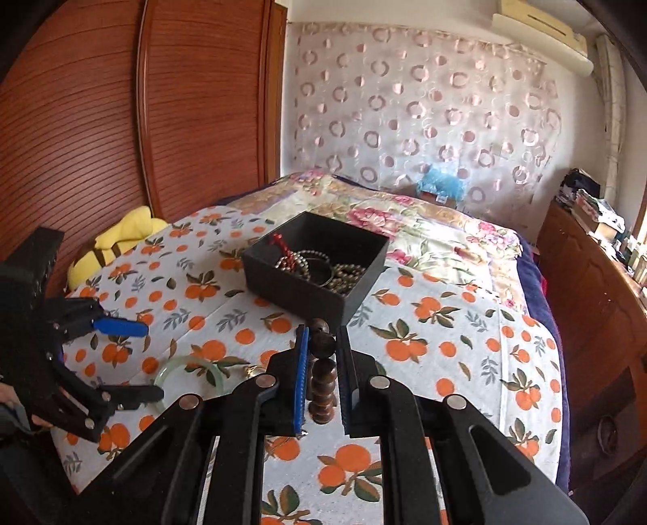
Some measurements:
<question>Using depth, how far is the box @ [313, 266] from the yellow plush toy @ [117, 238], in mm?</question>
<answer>Around 599 millimetres</answer>
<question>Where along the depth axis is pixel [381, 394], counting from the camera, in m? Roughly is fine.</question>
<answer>Around 0.07 metres</answer>
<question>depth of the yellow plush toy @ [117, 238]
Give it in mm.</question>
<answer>Around 519 millimetres</answer>
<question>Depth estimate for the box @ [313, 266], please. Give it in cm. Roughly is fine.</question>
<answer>Around 33 centimetres</answer>
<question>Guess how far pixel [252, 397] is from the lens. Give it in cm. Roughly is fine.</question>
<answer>Around 7 centimetres</answer>
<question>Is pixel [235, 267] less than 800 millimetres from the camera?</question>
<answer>Yes</answer>
